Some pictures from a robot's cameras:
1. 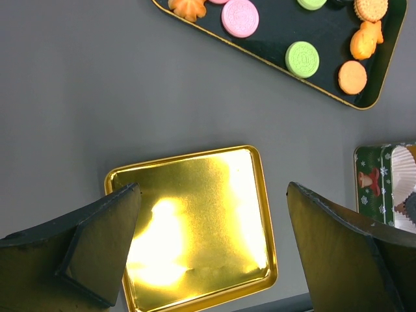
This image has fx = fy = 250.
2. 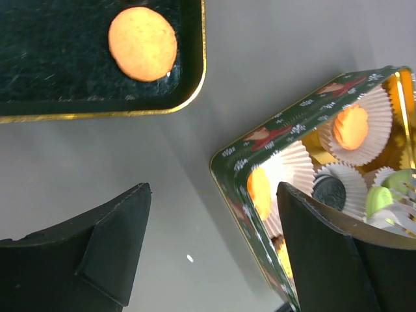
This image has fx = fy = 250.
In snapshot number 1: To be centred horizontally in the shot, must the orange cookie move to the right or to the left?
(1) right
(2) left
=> (2) left
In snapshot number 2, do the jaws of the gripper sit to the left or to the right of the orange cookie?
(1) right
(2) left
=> (1) right
